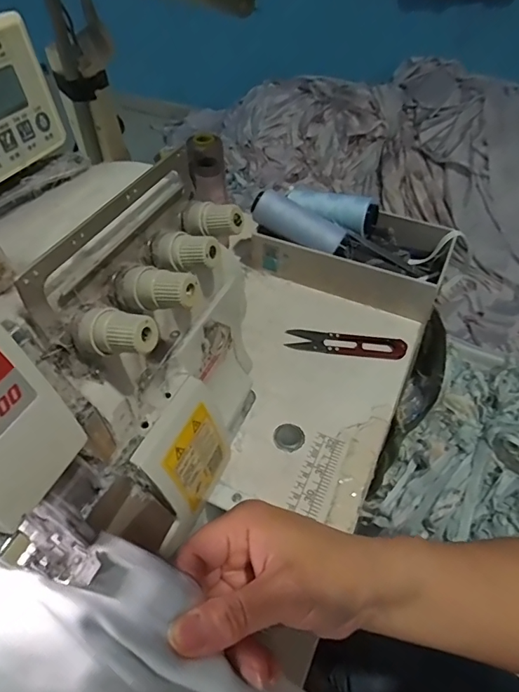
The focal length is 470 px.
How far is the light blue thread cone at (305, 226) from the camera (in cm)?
50.5
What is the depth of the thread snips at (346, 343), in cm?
47.5
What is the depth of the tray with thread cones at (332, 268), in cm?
54.3
